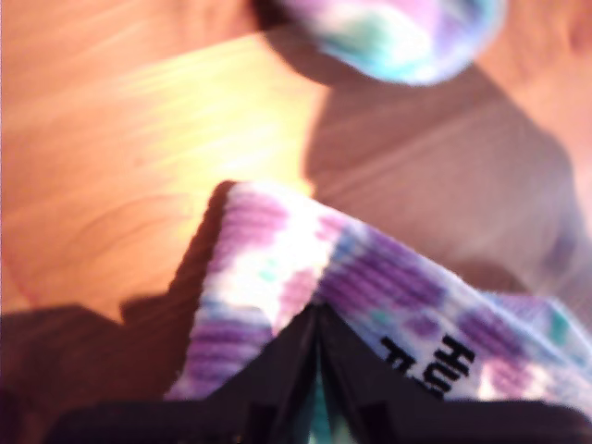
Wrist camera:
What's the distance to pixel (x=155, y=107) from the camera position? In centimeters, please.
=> about 10.9 centimeters
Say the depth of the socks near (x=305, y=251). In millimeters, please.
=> about 114 millimeters
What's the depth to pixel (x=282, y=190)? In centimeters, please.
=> about 11.4 centimeters
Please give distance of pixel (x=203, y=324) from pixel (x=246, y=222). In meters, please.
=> about 0.028 meters
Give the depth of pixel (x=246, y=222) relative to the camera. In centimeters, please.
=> about 11.0 centimeters
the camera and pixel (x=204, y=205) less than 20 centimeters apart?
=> yes
